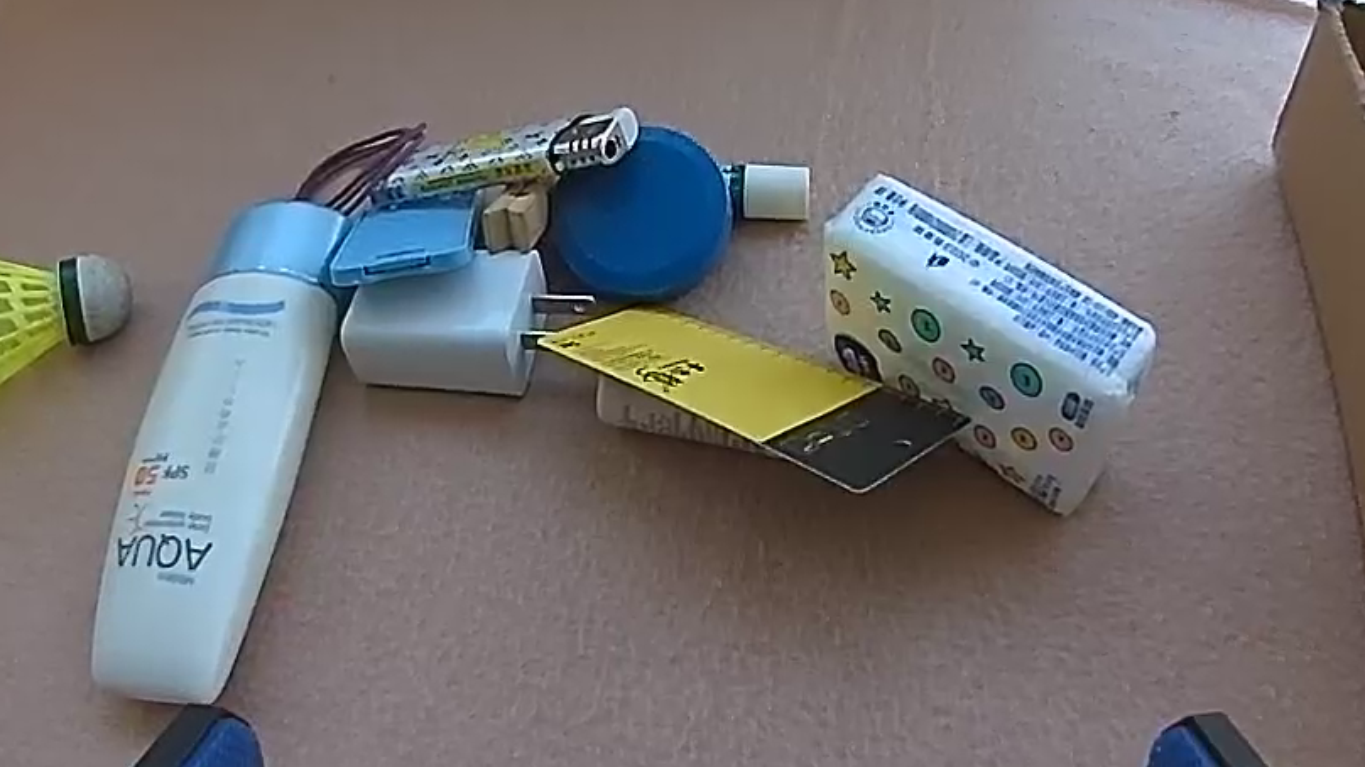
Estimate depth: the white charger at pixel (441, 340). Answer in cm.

The range from the camera to the white charger at pixel (441, 340) is 25.6 centimeters.

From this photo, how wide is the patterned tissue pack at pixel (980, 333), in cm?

The patterned tissue pack at pixel (980, 333) is approximately 4.1 centimeters in width.

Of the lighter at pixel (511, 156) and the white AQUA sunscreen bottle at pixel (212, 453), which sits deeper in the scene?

Of the lighter at pixel (511, 156) and the white AQUA sunscreen bottle at pixel (212, 453), the more remote from the camera is the lighter.

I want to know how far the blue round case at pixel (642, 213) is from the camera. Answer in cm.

The blue round case at pixel (642, 213) appears at a camera distance of 27.8 centimeters.

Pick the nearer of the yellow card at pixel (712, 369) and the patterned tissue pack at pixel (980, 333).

Of the patterned tissue pack at pixel (980, 333) and the yellow card at pixel (712, 369), the one nearer the lens is the patterned tissue pack.

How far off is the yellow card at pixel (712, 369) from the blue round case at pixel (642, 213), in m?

From the blue round case at pixel (642, 213) to the yellow card at pixel (712, 369) it is 0.059 meters.

